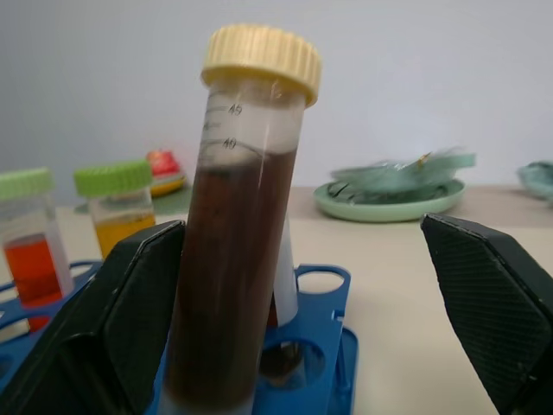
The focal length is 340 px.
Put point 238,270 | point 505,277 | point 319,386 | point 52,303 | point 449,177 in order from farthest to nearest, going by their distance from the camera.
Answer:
point 449,177 > point 52,303 > point 319,386 > point 238,270 > point 505,277

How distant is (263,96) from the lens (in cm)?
9.0

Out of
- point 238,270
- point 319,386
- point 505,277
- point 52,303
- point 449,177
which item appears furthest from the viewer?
point 449,177

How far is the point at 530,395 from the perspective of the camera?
0.197 ft

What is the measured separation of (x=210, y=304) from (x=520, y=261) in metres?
0.07

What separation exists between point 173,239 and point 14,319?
15.8cm

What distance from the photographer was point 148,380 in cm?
6.9

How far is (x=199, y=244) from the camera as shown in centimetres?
8.8

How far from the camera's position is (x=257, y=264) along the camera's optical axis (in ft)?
0.29

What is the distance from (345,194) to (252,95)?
1.477 feet

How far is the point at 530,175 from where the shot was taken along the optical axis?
0.47 metres

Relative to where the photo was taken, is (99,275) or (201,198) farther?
(201,198)

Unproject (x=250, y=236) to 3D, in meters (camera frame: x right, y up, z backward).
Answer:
(-0.006, -0.007, -0.089)

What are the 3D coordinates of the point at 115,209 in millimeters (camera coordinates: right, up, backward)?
(-80, -1, -171)

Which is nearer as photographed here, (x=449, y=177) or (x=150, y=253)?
(x=150, y=253)

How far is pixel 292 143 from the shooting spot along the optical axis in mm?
97

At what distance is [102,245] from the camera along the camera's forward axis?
172 millimetres

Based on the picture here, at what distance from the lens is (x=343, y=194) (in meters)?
0.53

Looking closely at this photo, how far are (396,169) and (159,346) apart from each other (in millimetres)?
431

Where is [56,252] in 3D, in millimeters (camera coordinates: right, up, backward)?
(-129, -26, -199)

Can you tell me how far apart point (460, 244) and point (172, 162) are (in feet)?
2.46

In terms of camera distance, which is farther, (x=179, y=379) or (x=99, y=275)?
(x=179, y=379)
